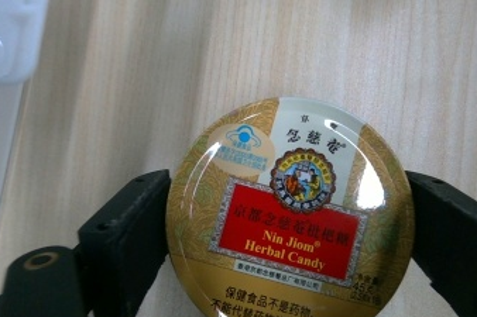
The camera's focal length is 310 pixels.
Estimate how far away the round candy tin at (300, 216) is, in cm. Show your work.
Physical size ≈ 6.1 cm
Endpoints: (167, 216), (412, 216)
Size in the image = 412 - 167 = 245 px
Distance = focal length · physical size / size in the image = 310 · 6.1 / 245 = 7.7 cm
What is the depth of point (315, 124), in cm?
7.5
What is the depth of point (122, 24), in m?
0.11
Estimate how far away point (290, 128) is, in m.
0.07
